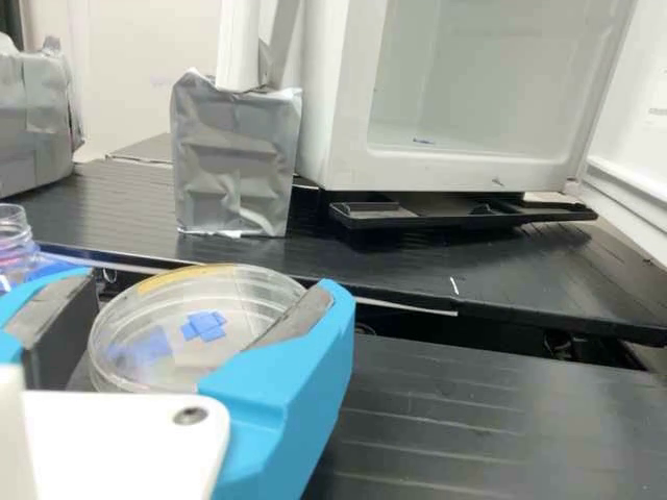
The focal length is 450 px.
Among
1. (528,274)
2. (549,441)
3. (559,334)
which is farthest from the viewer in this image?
(528,274)

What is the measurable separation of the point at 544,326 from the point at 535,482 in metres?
0.158

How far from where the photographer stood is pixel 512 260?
0.390 meters

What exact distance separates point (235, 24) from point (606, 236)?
424 millimetres

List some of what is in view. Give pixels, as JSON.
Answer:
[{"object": "dish", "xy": [113, 380]}]

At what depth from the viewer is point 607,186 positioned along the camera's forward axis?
1.410 feet

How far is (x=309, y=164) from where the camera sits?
1.281ft

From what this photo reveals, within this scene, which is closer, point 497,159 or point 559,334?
point 559,334

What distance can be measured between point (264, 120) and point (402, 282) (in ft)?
0.523

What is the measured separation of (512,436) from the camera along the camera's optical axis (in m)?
0.186

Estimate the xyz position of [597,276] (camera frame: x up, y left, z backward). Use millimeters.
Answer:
(-22, -215, -379)

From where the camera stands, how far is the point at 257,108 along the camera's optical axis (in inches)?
13.32

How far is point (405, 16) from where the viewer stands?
2.112ft

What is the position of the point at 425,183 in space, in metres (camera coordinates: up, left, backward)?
(0.062, -0.083, -0.425)

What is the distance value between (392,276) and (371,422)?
0.159 metres

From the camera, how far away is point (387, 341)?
241 millimetres

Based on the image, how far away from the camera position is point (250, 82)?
353mm

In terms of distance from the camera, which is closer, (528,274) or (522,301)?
(522,301)
